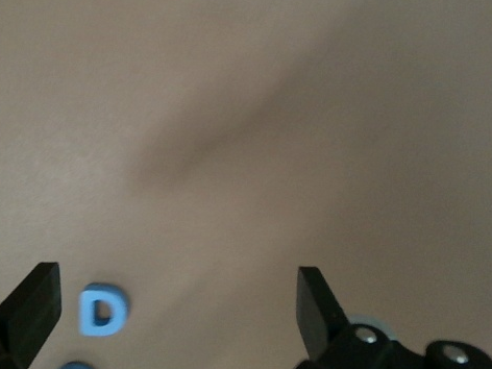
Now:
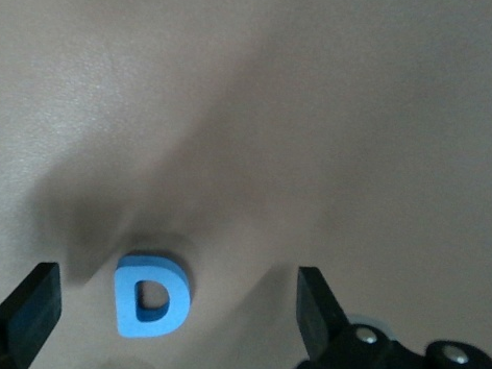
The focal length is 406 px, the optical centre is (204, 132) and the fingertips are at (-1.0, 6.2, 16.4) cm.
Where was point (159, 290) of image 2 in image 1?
[107, 307]
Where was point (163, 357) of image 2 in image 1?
[108, 349]
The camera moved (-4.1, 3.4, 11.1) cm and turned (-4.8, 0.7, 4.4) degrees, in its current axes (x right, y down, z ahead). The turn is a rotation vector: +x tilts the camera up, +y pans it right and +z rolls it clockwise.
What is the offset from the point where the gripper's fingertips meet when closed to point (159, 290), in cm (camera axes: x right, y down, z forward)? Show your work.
In image 1: (107, 307)
Lens distortion: small
With the camera's turn undone = (107, 307) rotated by (4.8, -0.7, -4.4) degrees = (117, 275)
Shift in x = 117 - 159 = -42 px
Pixels from centre = 117 - 204 = -87 px
Depth = (focal length × move right - pixels from centre × move ahead) / shift = (406 × (-4.1) - (-87) × 11.1) / (-42) = (-1664.6 - (-965.7)) / (-42) = -698.9 / (-42) = 16.6 cm
Right of the camera = (x - centre x) × depth / focal length = (159 - 204) × 16.6 / 406 = -1.8 cm
Down from the camera = (y - centre y) × depth / focal length = (290 - 132) × 16.6 / 406 = 6.5 cm
Offset = (right, down, depth) - fingertips = (-1.8, 6.5, 16.6) - (-1.0, 6.2, 16.4) = (-0.8, 0.3, 0.2) cm
Between the fingers? yes
